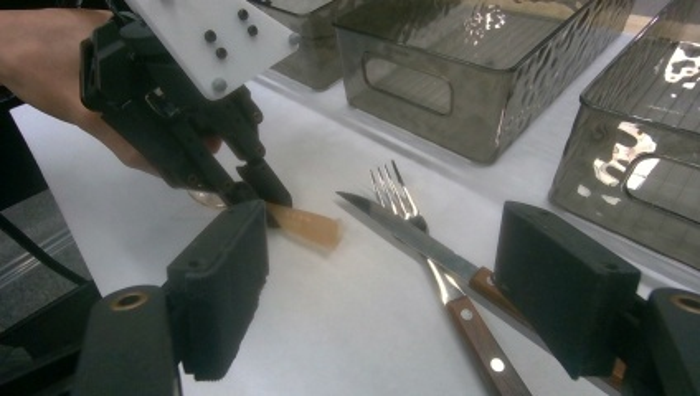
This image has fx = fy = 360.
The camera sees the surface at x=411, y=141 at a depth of 293 millimeters.
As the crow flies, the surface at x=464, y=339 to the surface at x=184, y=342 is 147 millimeters.
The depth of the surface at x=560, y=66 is 268 millimeters.
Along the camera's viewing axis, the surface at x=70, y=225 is 283 millimeters out.
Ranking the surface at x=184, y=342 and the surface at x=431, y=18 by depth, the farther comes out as the surface at x=431, y=18.
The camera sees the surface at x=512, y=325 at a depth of 184 millimeters.
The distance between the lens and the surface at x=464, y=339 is 177 millimeters.
